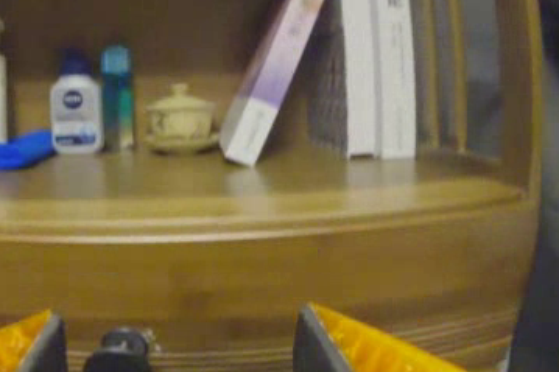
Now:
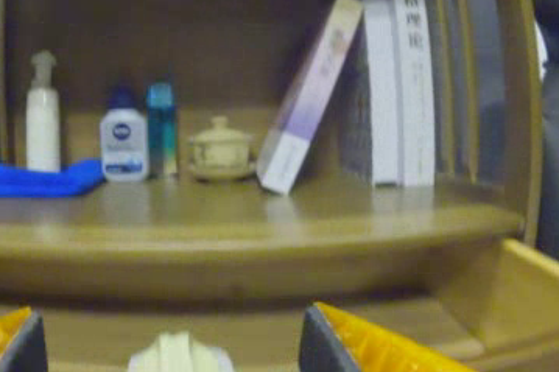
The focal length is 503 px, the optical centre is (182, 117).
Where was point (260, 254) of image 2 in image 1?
[225, 231]
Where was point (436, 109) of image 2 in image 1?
[417, 75]
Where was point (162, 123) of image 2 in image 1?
[118, 90]
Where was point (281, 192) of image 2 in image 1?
[246, 164]
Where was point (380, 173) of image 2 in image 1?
[356, 144]
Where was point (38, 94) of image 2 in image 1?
out of view
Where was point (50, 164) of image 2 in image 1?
out of view
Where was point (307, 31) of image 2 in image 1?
out of view
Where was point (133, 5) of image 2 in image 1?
out of view
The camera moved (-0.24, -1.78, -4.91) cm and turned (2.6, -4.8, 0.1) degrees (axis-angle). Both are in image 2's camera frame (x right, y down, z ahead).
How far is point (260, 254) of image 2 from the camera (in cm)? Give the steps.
Same point in image 1: (225, 231)
Lens distortion: too large to triangulate
Depth by eye: about 32.5 cm
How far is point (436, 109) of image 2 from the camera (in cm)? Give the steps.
Same point in image 1: (417, 75)
Lens distortion: too large to triangulate
Depth by eye: about 47.6 cm
